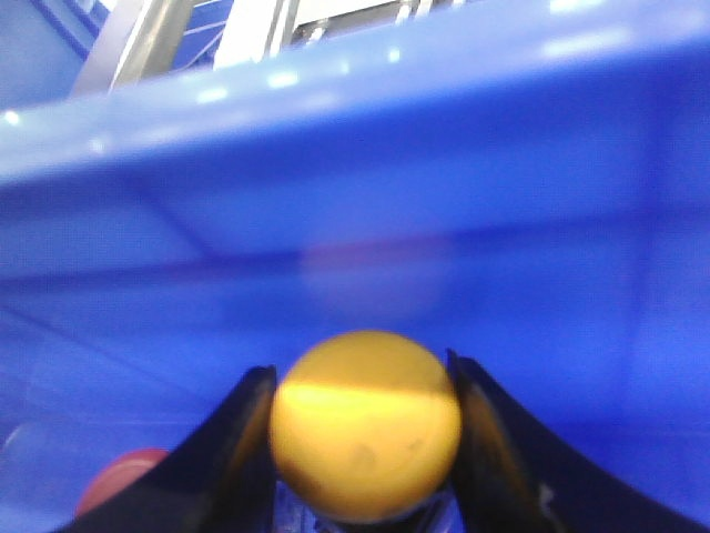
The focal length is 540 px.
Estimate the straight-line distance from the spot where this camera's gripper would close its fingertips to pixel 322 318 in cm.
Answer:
2.6

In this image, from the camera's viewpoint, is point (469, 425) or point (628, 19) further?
point (469, 425)

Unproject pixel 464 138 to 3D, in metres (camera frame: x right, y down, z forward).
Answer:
(0.016, -0.016, 0.078)

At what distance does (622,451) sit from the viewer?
0.180m

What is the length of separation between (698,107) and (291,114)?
0.053 m

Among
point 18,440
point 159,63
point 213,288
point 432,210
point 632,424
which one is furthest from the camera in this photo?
point 159,63

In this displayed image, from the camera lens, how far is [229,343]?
6.09 inches

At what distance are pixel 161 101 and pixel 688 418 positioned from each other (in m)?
0.179

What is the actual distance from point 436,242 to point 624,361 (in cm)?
7.3

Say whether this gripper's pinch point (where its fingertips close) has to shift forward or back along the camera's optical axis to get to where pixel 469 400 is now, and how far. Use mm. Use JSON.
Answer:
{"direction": "back", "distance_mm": 20}

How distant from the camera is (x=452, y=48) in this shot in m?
0.071

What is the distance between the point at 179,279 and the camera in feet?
0.400

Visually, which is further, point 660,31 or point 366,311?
point 366,311

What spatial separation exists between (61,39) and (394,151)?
1.384 feet

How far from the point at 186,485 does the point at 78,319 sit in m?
0.095

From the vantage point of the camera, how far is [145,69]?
416 mm

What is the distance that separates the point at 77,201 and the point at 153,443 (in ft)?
0.566

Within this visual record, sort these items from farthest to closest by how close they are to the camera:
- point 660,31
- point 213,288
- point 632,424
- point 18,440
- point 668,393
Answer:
point 18,440
point 632,424
point 668,393
point 213,288
point 660,31

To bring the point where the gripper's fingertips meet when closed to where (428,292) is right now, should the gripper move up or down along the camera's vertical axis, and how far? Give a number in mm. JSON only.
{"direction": "up", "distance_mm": 24}

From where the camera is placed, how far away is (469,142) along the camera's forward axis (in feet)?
0.258

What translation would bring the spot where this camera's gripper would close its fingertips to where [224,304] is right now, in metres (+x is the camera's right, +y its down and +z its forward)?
(-0.034, -0.020, 0.016)

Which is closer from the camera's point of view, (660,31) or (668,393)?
(660,31)

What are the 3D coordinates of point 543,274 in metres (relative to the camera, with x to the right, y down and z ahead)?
(0.038, 0.004, 0.107)

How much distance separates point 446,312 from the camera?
12.6 centimetres

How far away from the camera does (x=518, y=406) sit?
0.091 meters

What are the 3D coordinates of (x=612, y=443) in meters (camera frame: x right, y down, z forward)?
(0.086, 0.063, 0.182)

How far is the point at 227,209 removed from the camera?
9.7cm
